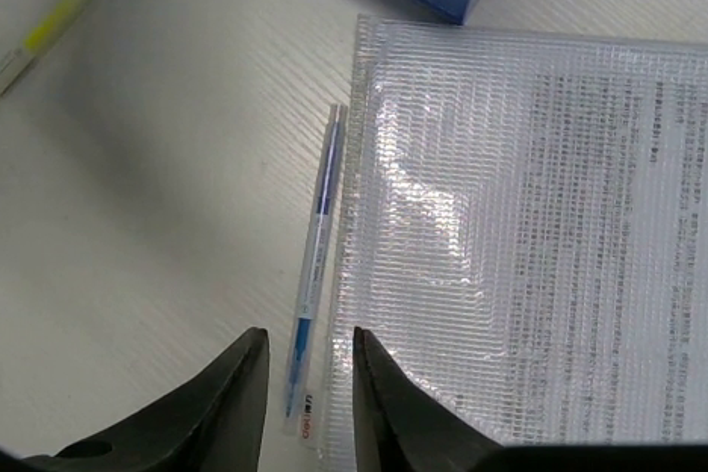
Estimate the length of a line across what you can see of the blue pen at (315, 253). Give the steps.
Physical size: about 15.5 cm
Opposite edges: (295, 432), (332, 106)
Apparent size = sqrt((332 - 295)^2 + (432 - 106)^2) = 328 px
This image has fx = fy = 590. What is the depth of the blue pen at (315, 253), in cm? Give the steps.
Distance from the camera = focal length * physical size / apparent size = 590 * 15.5 / 328 = 27.9 cm
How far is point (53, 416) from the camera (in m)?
0.286
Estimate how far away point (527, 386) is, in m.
0.267
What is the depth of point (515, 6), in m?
0.279
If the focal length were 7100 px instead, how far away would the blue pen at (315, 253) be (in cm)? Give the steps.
Distance from the camera = focal length * physical size / apparent size = 7100 * 15.5 / 328 = 335.5 cm
